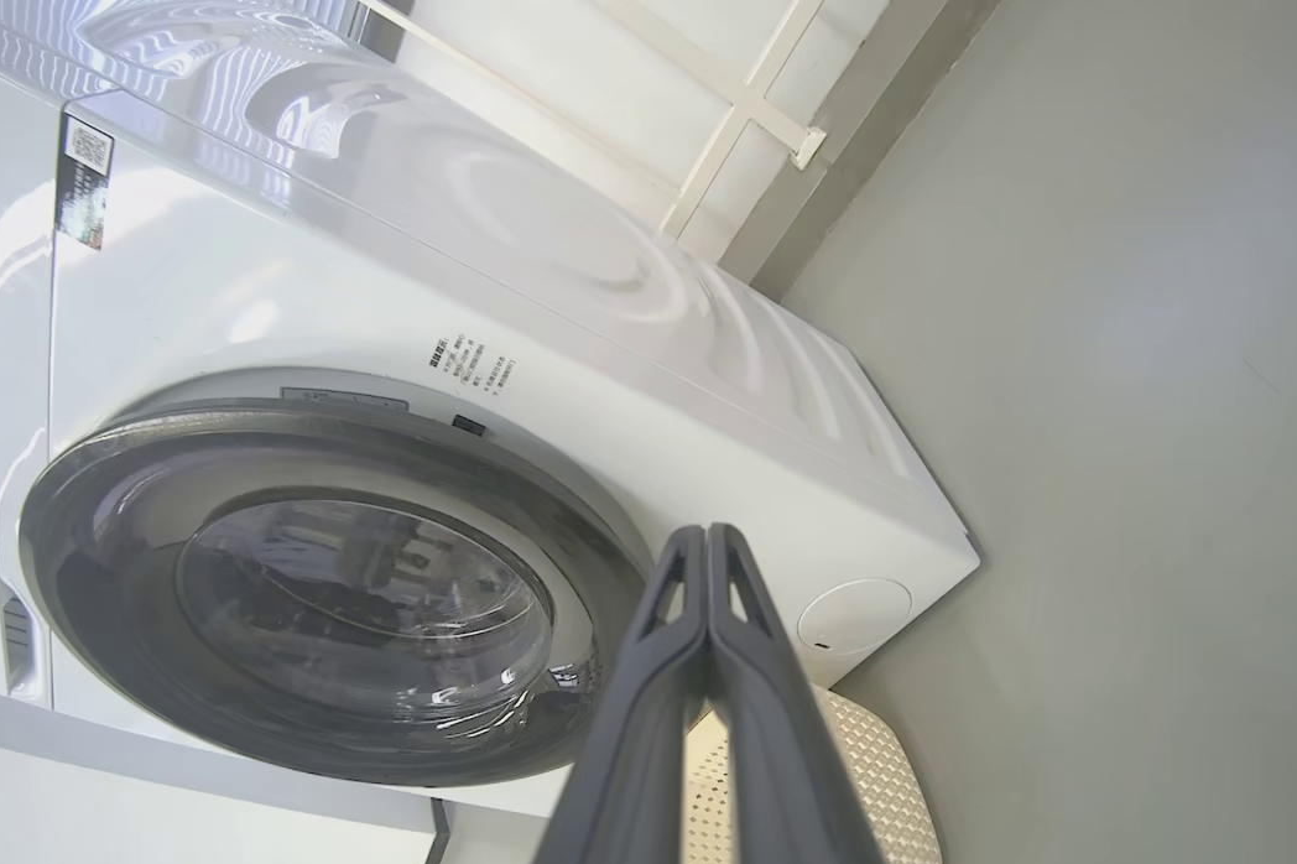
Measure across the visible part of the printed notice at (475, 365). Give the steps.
True span ~ 4.5 cm
Edge pixels: (436, 345), (507, 382)
Span in pixels = sqrt((507 - 436)**2 + (382 - 345)**2) = 80 px
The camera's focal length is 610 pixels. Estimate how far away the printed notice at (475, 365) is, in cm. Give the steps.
Distance = focal length * true span / span in pixels = 610 * 4.5 / 80 = 34.3 cm
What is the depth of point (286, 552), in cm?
45.0
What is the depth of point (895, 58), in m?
0.938
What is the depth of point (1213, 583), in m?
0.370
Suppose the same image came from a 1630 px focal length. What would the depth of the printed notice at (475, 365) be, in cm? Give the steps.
Distance = focal length * true span / span in pixels = 1630 * 4.5 / 80 = 91.7 cm
